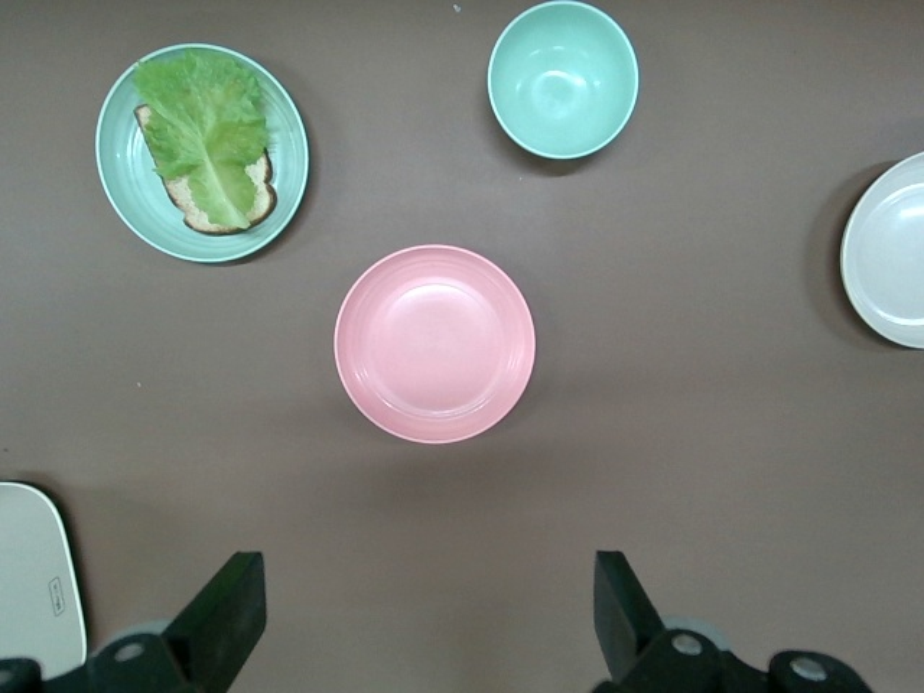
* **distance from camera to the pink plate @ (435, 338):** 57.5 cm
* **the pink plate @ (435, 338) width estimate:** 19.7 cm
